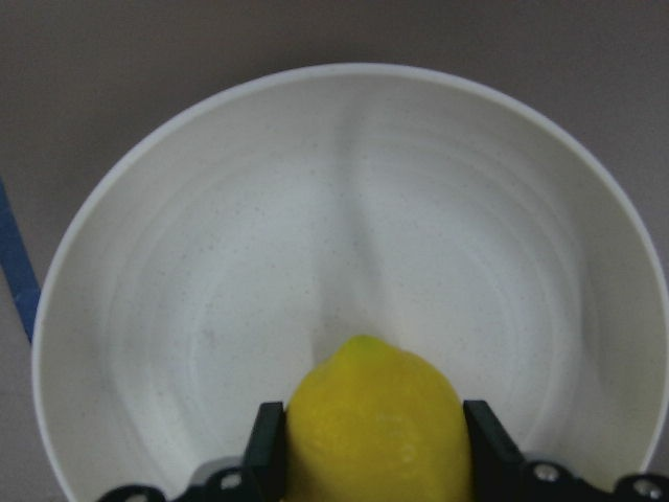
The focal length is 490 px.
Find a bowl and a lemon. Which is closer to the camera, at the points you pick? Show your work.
Bowl: at (317, 206), depth ≈ 16.0 cm
Lemon: at (377, 426), depth ≈ 12.5 cm
Compare the depths: 12.5 < 16.0
Answer: lemon
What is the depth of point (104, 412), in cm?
16.6
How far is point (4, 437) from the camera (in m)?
0.181
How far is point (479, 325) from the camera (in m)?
0.171
